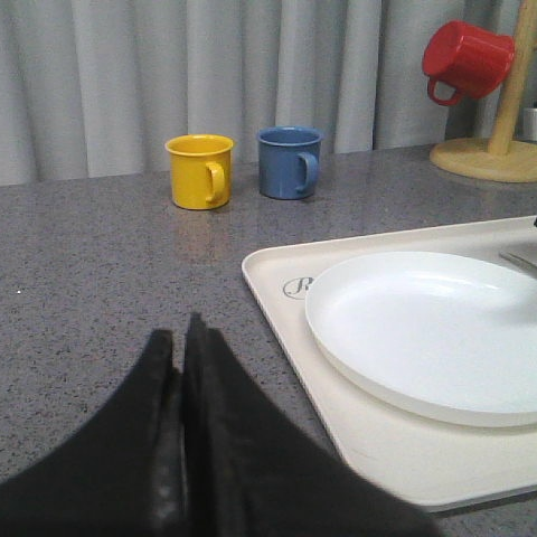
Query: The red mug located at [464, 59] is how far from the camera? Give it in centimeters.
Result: 61.7 centimeters.
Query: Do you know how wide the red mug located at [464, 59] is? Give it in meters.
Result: 0.097 meters.
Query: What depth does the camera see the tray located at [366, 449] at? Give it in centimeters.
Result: 30.1 centimeters.
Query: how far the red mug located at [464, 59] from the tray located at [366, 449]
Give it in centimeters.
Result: 49.5 centimeters.
